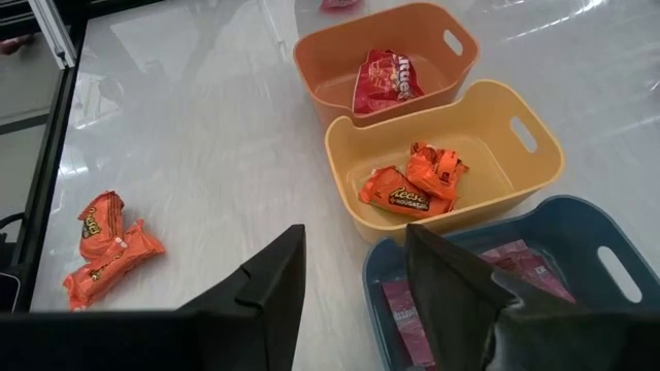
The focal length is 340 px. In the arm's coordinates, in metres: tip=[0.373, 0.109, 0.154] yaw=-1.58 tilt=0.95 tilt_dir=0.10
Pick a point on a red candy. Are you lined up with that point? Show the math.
Red candy: at (382, 76)
Where the gripper would land if it went straight down: (373, 309)
Error right in the image ≈ 0.023 m
Error up in the image ≈ 0.225 m
Image right, in the arm's axes = (cos(yaw), sin(yaw)) = (cos(-1.58), sin(-1.58)) = (-0.009, -1.000)
Image up, in the arm's axes = (-sin(yaw), cos(yaw)) = (1.000, -0.009)
Move = error right · image right + error up · image up = 0.023 · (-0.009, -1.000) + 0.225 · (1.000, -0.009) = (0.225, -0.025) m
Target = tip + move = (0.373, 0.109) + (0.225, -0.025) = (0.598, 0.084) m
Distance to move = √(0.225² + (-0.025)²) = 0.226 m
Lined up (within 0.02 m)? 0.226 ≥ 0.02, so no
